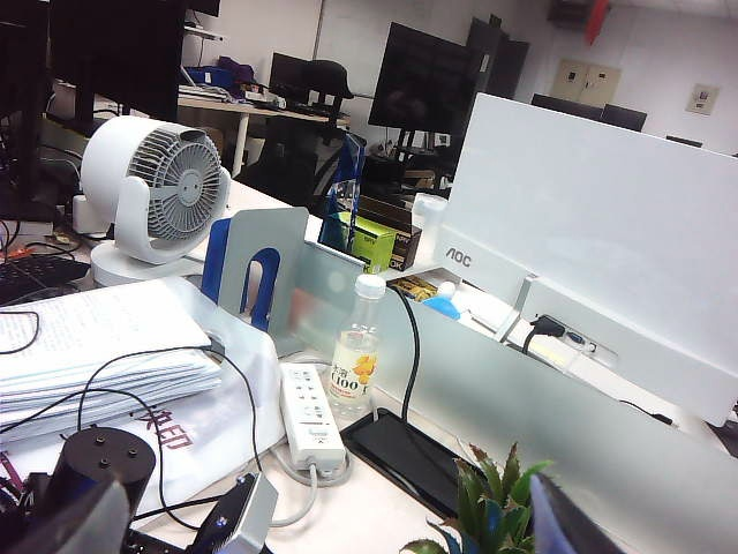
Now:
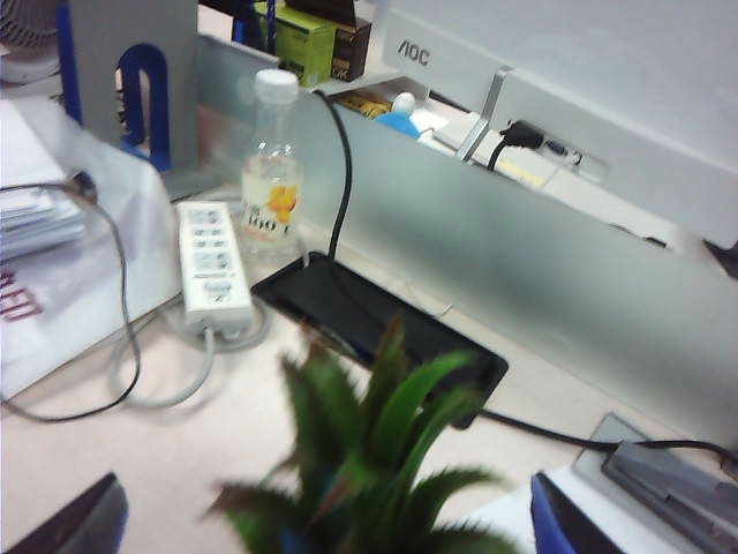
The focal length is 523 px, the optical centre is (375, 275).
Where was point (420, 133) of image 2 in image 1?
[460, 314]
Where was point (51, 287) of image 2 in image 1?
[197, 425]
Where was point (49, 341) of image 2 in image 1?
[198, 466]
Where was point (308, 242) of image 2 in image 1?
[376, 401]
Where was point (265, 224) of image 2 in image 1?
[350, 384]
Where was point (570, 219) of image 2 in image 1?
[590, 395]
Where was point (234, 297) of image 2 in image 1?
[331, 441]
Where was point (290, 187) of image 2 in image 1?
[371, 357]
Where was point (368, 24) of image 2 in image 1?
[420, 230]
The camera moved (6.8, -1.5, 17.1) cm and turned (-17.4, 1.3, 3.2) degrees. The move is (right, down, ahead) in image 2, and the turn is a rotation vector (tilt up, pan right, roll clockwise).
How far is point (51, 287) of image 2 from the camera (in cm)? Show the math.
Same point in image 1: (197, 425)
Lens distortion: small
Corrected for the turn = (197, 425) rotated by (17.4, -1.3, -3.2) degrees = (195, 272)
Shift in x = 195 - 51 = 144 px
Pixels from centre = 195 - 375 = -180 px
Depth = (focal length * move right - pixels from centre * move ahead) / shift = (523 * 6.8 - (-180) * 17.1) / 144 = (3556.4 - (-3078)) / 144 = 6634.4 / 144 = 46.1 cm
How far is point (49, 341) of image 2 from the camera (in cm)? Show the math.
Same point in image 1: (198, 466)
Lens distortion: small
Corrected for the turn = (198, 466) rotated by (17.4, -1.3, -3.2) degrees = (202, 309)
Shift in x = 202 - 49 = 153 px
Pixels from centre = 202 - 375 = -173 px
Depth = (focal length * move right - pixels from centre * move ahead) / shift = (523 * 6.8 - (-173) * 17.1) / 153 = (3556.4 - (-2958.3)) / 153 = 6514.7 / 153 = 42.6 cm
